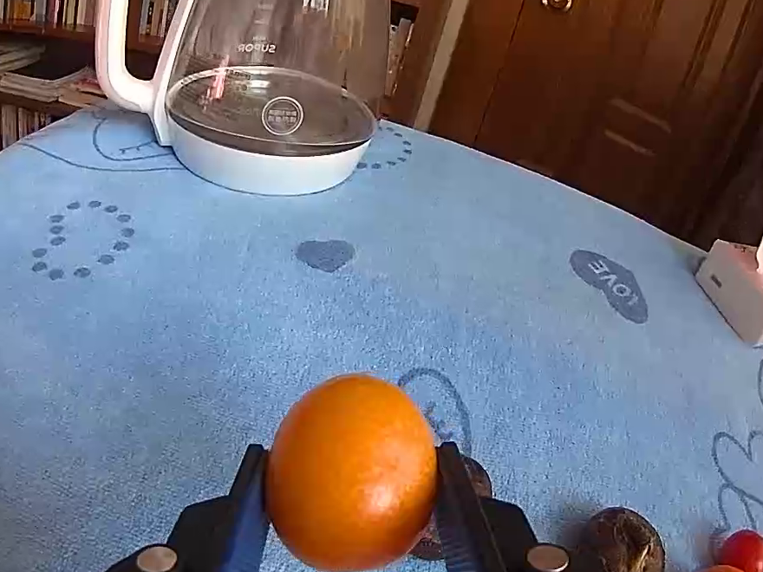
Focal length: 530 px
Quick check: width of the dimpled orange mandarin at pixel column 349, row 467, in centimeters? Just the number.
3
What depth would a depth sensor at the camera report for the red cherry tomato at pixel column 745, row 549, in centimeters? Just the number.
18
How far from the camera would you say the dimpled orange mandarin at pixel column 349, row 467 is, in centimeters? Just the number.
10
